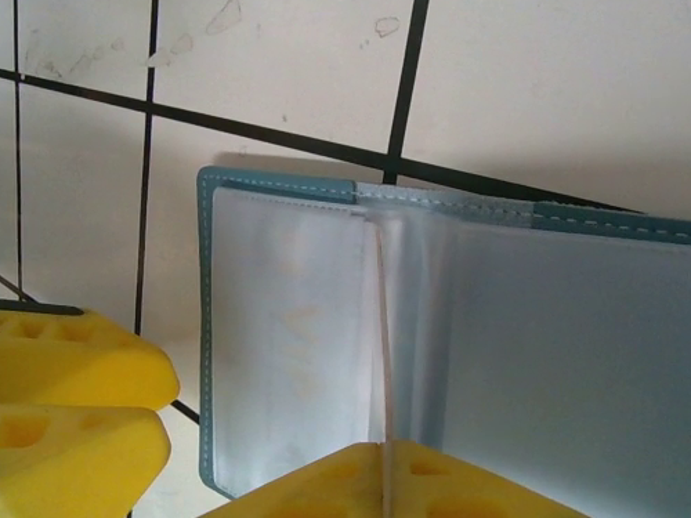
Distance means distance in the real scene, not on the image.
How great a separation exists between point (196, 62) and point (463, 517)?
14.8cm

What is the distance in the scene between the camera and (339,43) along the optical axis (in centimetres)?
13.4

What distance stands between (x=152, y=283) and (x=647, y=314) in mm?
161

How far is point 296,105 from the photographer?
0.145 meters

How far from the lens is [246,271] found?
0.152 meters

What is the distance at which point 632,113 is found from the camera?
9.5cm

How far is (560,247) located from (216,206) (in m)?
0.096

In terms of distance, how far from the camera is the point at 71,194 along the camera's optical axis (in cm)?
22.7

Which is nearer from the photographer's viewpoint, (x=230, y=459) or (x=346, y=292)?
(x=346, y=292)

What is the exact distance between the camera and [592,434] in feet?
0.331

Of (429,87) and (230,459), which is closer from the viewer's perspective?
(429,87)

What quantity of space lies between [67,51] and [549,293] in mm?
203

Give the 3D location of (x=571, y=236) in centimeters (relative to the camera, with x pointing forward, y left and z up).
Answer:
(10.0, -4.2, 0.4)

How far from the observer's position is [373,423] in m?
0.132

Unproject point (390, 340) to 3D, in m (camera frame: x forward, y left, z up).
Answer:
(0.126, -0.010, -0.019)

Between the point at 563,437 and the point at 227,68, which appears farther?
the point at 227,68

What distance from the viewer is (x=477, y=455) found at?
11.7 centimetres

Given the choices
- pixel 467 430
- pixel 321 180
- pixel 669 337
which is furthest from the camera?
pixel 321 180

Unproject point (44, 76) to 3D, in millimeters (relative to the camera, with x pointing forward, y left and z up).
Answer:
(228, 122, 74)

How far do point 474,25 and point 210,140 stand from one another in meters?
0.088

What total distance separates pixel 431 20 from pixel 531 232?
0.169ft

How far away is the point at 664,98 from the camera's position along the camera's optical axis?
0.092 m

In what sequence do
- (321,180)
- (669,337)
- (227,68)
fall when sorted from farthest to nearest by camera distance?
1. (227,68)
2. (321,180)
3. (669,337)
